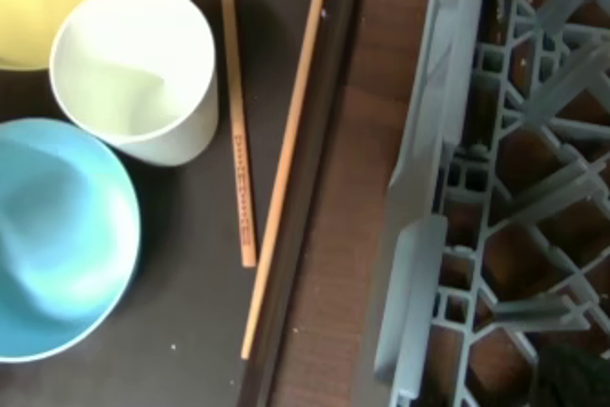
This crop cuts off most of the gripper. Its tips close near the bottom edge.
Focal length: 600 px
Operator: Does the extended centerline of the gripper come within 3 cm of the cup at [134, 79]? (Y/N)
Robot: N
Operator: Is the target, the blue bowl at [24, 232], left or right of where the fingers are?
Robot: Left
Operator: how far ahead along the gripper direction is the cup at [134, 79]
Round it.
Robot: ~26 cm
